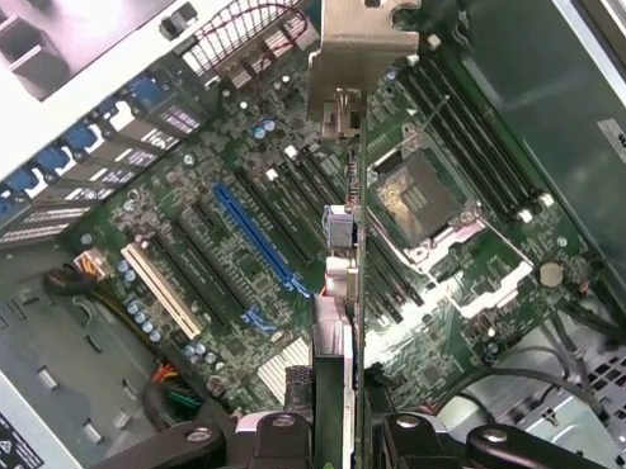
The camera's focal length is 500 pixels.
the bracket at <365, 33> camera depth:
0.124 meters
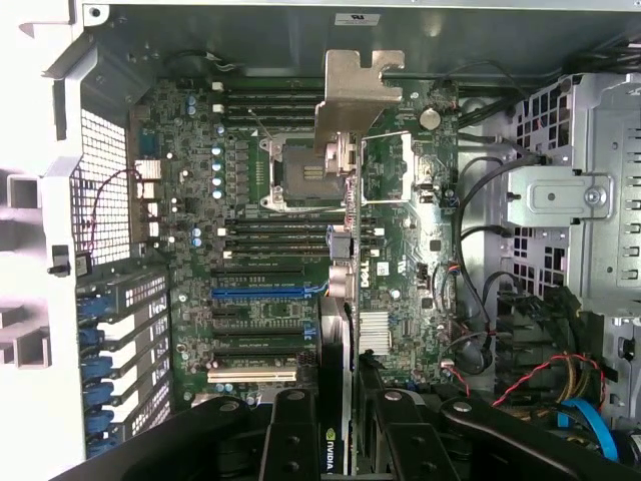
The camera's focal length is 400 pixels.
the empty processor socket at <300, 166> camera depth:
0.380 meters
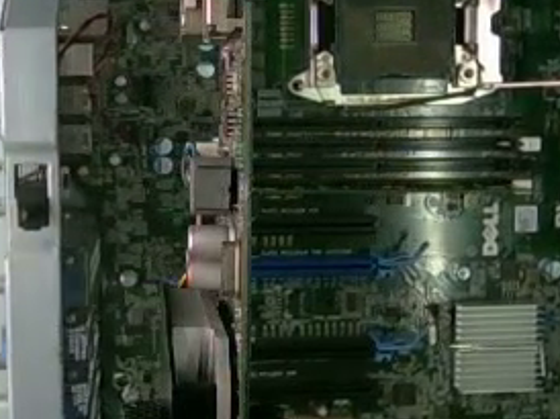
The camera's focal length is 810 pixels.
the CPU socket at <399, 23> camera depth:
0.395 meters
